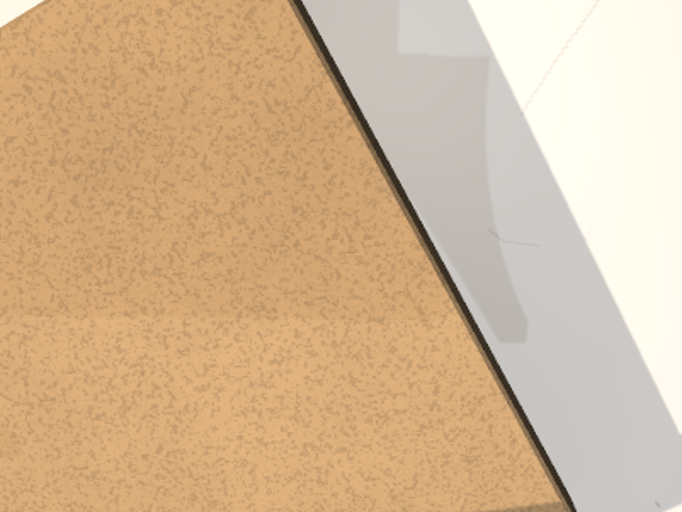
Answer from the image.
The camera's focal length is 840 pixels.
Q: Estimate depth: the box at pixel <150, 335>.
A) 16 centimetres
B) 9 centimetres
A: A
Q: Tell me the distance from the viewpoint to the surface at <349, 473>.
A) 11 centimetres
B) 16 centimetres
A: B
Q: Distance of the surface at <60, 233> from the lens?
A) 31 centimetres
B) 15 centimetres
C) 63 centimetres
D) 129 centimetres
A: B
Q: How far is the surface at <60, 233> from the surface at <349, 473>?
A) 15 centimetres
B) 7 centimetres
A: B
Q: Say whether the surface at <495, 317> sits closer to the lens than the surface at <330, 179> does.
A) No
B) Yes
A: A
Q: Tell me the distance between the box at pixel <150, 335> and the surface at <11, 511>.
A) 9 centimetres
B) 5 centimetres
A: B
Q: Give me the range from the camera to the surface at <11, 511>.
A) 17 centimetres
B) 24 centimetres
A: A
